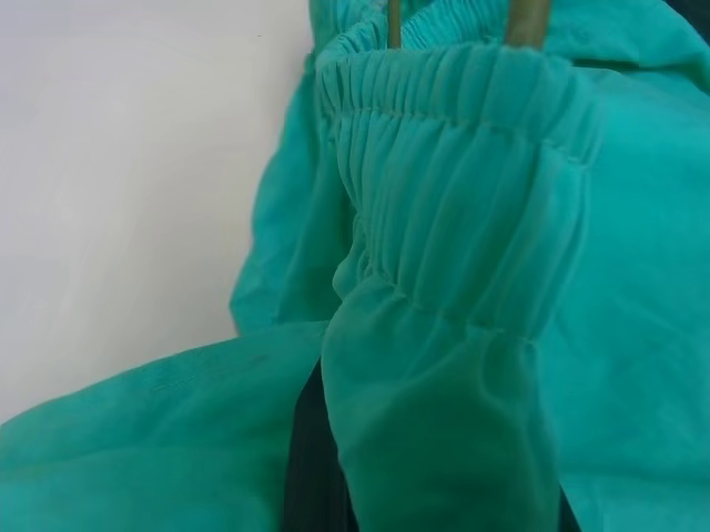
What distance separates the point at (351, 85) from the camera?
8.2 centimetres
